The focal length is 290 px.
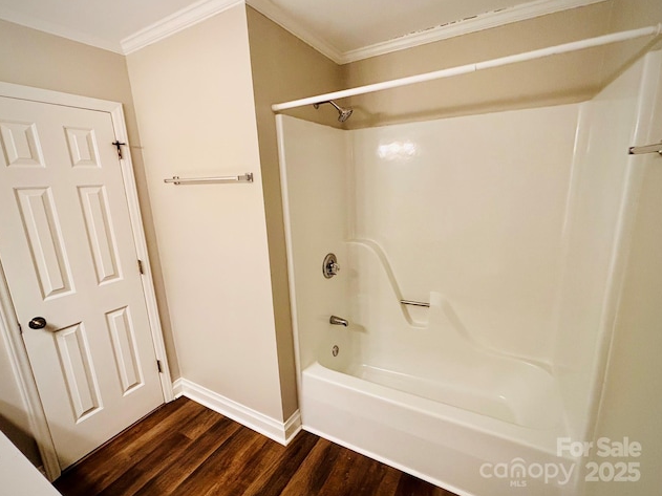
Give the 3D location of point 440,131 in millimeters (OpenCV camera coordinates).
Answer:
(696, -743, 1825)

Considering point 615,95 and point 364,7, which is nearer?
point 615,95

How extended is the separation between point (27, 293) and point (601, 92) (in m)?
2.97

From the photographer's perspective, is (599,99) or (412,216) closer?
(599,99)

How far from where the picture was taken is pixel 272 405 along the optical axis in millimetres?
1730

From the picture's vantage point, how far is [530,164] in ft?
5.40

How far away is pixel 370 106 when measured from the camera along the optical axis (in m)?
2.02

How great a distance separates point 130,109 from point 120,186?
49 centimetres

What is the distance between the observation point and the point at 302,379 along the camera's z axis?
5.82 feet

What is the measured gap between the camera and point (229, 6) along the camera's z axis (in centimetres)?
132

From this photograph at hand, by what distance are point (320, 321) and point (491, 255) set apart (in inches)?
46.6

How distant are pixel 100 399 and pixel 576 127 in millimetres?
3118

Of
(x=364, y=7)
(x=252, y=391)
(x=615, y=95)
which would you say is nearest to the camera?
(x=615, y=95)

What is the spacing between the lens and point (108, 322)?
1.75m

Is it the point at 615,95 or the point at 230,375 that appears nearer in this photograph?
the point at 615,95

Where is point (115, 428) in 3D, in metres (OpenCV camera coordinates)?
(-1.36, 1.14, 1.81)

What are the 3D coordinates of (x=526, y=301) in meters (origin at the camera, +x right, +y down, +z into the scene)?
(1.21, 0.33, 1.77)

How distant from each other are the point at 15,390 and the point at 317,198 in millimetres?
1836

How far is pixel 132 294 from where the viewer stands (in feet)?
6.08

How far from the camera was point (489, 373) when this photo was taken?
189cm

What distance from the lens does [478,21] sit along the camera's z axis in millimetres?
1604

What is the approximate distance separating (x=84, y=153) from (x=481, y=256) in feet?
7.99

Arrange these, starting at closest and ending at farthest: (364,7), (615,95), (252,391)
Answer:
1. (615,95)
2. (364,7)
3. (252,391)
